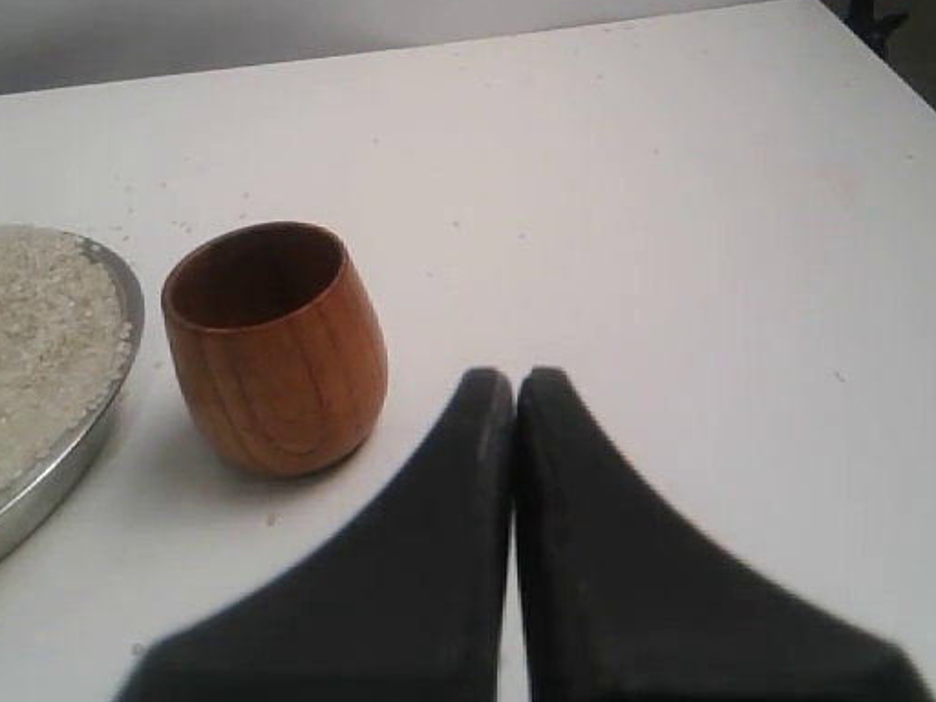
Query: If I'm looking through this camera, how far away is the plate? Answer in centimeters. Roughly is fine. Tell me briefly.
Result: That's 33 centimeters.
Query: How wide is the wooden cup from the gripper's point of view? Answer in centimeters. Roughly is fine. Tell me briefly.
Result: Close to 7 centimeters.
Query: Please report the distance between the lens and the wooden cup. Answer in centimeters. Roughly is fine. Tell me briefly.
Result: Maybe 31 centimeters.
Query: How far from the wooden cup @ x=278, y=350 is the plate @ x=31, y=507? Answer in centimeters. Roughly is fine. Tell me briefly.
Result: 11 centimeters
